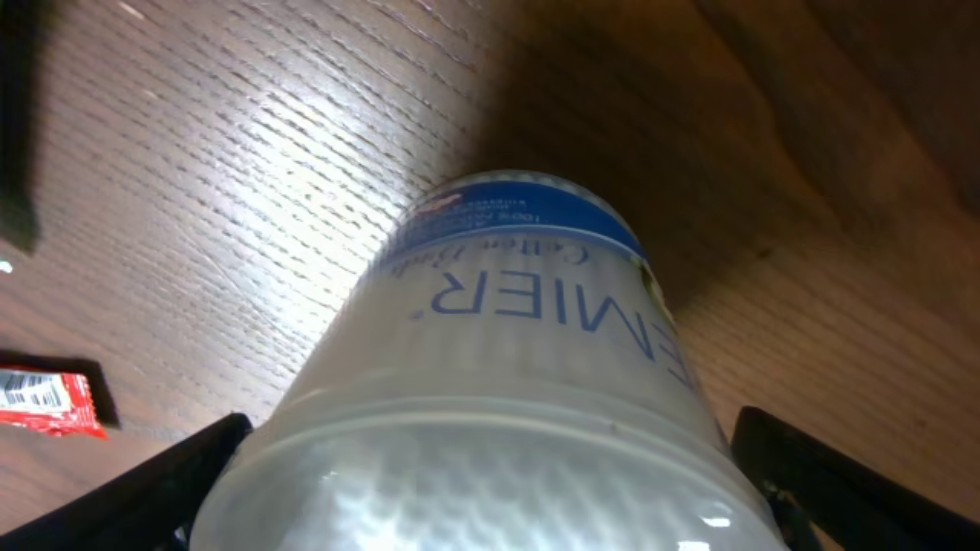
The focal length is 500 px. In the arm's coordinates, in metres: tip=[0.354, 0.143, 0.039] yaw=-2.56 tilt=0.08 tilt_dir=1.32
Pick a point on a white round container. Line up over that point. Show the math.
White round container: at (492, 423)
Spot straight below the gripper: (496, 312)
Offset right in the picture ≈ 0.003 m
Offset up in the picture ≈ 0.033 m, after correcting for the viewing angle (in raw pixels, the point is below the landing spot)
Picture right, in the arm's axes = (cos(yaw), sin(yaw)) = (cos(-2.56), sin(-2.56)) = (-0.836, -0.549)
Picture up, in the arm's axes = (-sin(yaw), cos(yaw)) = (0.549, -0.836)
Move = offset right × picture right + offset up × picture up = 0.003 × (-0.836, -0.549) + 0.033 × (0.549, -0.836) = (0.016, -0.029) m
Target = tip + move = (0.354, 0.143) + (0.016, -0.029) = (0.370, 0.114) m
Length of the move = √(0.016² + (-0.029)²) = 0.033 m
Lined up before moving (within 0.02 m)? 0.033 ≥ 0.02, so no
